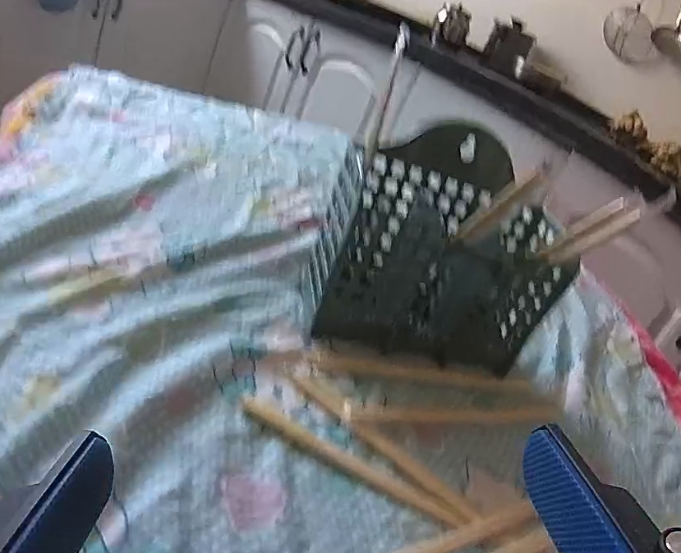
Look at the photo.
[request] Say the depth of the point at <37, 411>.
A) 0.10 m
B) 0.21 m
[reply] B
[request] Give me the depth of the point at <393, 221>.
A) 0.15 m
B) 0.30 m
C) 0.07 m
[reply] B
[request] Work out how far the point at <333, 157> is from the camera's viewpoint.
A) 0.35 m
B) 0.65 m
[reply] B
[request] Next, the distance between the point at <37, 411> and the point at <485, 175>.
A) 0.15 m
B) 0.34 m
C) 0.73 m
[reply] B
